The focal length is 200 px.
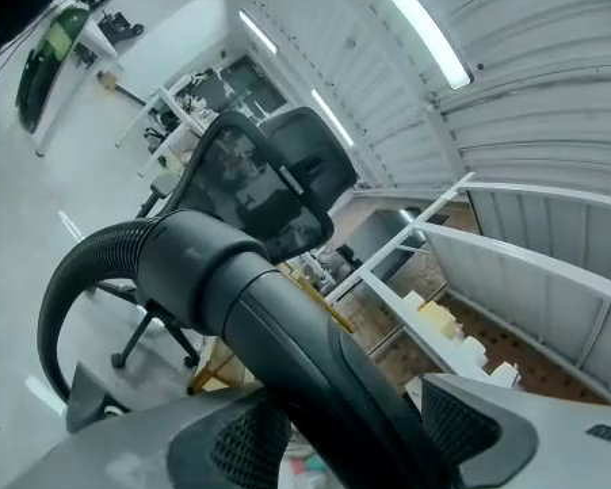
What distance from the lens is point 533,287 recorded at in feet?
1.405

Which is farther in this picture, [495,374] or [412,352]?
[412,352]

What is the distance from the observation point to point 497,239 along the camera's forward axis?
0.973 meters

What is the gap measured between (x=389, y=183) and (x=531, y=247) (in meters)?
3.512

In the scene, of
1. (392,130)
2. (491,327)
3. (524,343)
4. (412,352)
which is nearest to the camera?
(524,343)

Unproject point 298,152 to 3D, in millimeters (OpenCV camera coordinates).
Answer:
(-25, -252, 560)

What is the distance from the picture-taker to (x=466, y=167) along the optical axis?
6.406 feet

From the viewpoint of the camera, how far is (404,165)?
317.8 cm

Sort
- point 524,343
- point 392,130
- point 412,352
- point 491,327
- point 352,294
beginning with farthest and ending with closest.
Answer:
point 392,130, point 352,294, point 412,352, point 491,327, point 524,343

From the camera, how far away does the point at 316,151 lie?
55.7cm

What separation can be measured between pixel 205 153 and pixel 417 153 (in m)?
3.001

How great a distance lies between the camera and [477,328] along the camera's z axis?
0.853 meters

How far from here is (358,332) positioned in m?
1.568

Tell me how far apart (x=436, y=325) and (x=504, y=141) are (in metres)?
2.007

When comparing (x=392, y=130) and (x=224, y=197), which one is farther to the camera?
(x=392, y=130)

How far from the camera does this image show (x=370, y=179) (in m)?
4.299

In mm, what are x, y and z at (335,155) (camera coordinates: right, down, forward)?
(75, -253, 563)

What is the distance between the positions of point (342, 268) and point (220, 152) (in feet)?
5.463

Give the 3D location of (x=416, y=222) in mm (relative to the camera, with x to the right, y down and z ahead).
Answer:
(615, -139, 1046)

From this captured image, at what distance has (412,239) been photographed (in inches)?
45.09

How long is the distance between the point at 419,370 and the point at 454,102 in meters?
2.447

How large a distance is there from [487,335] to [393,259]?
2.435ft
